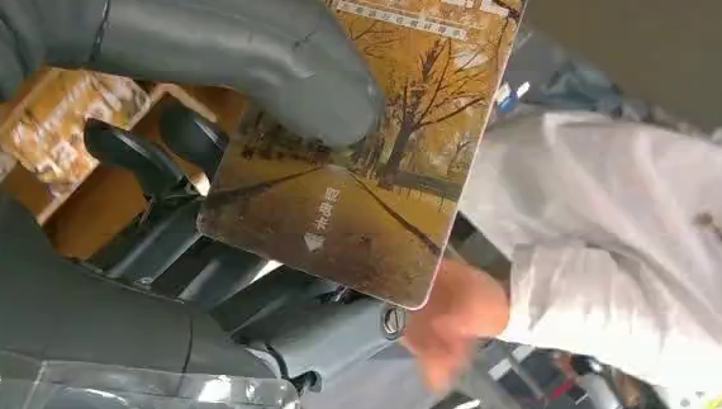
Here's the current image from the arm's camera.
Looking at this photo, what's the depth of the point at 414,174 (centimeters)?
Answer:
12.6cm.
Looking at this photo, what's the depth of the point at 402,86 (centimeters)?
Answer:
12.9cm.
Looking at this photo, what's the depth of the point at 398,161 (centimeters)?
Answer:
12.7cm.
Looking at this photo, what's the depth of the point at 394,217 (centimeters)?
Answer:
12.7cm.
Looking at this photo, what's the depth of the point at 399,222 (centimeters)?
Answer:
12.6cm.
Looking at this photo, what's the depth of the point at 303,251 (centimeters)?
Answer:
13.0cm.
